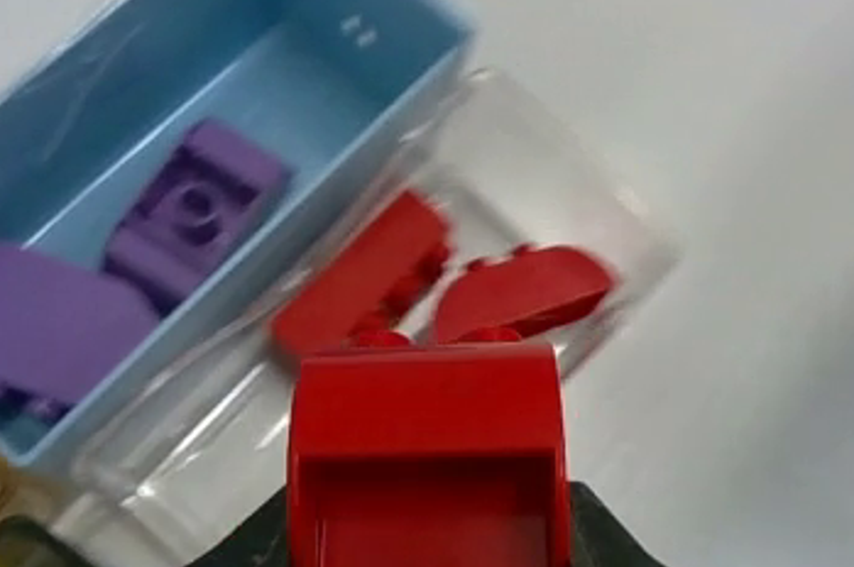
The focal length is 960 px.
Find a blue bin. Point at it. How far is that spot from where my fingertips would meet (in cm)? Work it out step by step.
Where the fingertips would meet: at (442, 499), depth: about 14.9 cm
Blue bin: at (285, 30), depth: about 33.2 cm
Forward = object depth - fingertip depth = 33.2 - 14.9 = 18.3 cm
Right of the fingertips: about -6.3 cm
Down from the fingertips: about -14.0 cm
Straight-line distance = sqrt(forward^2 + right^2 + down^2) = sqrt(18.3^2 + (-6.3)^2 + (-14.0)^2) = 23.9 cm
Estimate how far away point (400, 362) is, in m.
0.12
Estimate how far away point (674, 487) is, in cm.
32.8
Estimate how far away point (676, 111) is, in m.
0.36
